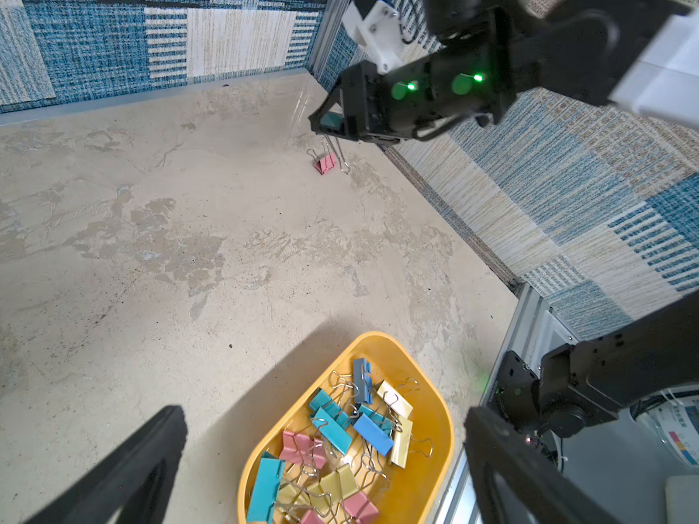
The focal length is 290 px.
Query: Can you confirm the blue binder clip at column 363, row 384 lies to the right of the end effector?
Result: yes
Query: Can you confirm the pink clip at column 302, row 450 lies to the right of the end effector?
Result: no
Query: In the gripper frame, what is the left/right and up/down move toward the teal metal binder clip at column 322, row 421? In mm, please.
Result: left: 6, down: 224
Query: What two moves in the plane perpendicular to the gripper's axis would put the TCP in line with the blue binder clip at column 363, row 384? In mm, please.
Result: right: 46, down: 228
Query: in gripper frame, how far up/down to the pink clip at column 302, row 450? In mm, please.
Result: down: 234
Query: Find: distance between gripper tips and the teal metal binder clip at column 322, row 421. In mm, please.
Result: 273
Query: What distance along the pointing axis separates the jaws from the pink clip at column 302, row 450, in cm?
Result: 13.2
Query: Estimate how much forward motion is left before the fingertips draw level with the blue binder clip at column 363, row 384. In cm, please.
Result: 20.7
